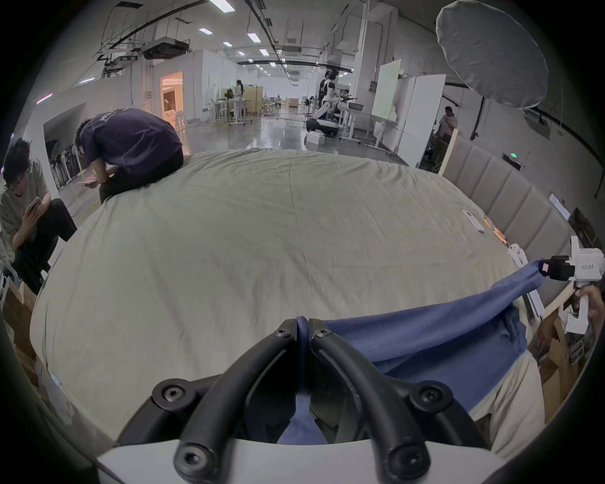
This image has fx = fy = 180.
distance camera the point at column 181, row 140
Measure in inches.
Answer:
126.0 in
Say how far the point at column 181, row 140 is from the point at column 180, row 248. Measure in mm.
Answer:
4602 mm
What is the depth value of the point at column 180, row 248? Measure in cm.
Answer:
32.9 cm
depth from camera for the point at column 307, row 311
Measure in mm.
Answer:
267 mm
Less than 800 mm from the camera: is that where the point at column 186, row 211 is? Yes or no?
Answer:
yes
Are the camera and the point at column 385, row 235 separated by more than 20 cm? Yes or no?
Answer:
yes
